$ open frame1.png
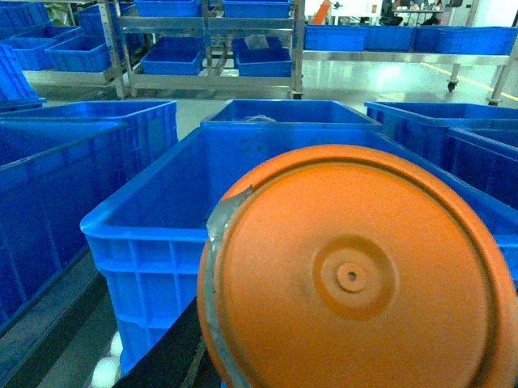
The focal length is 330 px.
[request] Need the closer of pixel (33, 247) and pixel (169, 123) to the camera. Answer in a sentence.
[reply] It's pixel (33, 247).
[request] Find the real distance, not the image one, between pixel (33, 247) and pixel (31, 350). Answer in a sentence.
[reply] The distance is about 13.0 centimeters.
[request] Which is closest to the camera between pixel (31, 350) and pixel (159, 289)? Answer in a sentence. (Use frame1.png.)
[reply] Pixel (159, 289) is closest.
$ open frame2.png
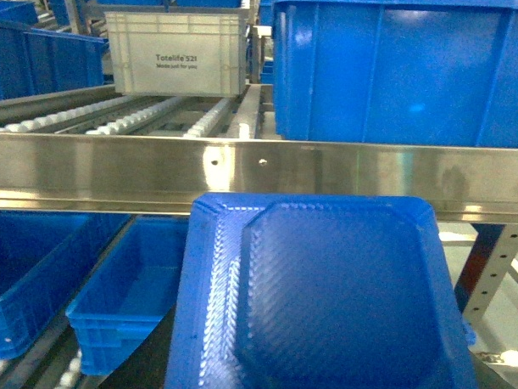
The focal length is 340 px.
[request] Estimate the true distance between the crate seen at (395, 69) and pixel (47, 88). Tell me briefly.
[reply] Straight line: 90.9 centimeters.
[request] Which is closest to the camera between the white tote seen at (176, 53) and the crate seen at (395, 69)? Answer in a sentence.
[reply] The crate is the nearer one.
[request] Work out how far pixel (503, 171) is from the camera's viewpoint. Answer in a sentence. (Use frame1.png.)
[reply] The depth is 47.9 centimeters.
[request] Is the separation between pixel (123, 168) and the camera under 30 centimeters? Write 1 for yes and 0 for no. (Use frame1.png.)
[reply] 0
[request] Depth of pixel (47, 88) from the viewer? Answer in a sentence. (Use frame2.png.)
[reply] It's roughly 92.2 centimeters from the lens.
